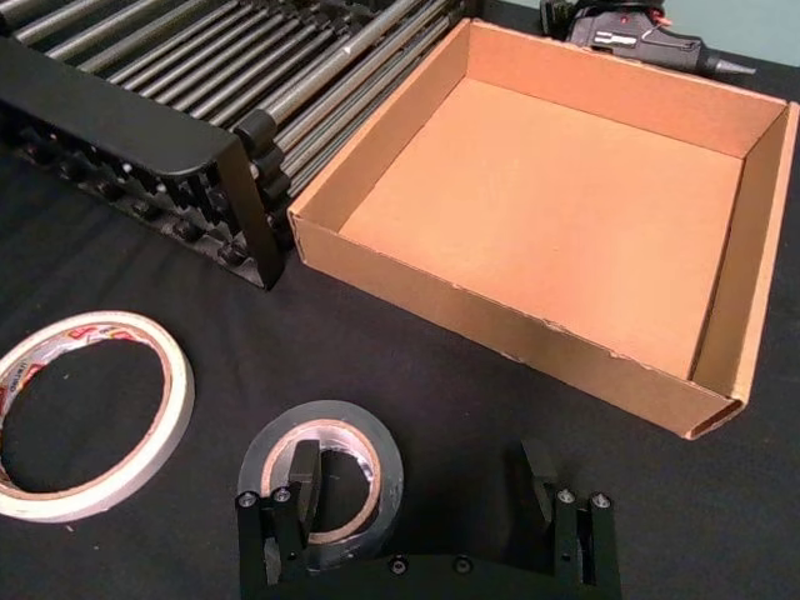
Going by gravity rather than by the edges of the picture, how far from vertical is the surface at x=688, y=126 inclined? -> 2°
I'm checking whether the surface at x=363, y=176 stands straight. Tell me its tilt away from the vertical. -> 1°
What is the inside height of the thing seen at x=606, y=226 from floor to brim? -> 4 cm
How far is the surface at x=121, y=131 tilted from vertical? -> 88°
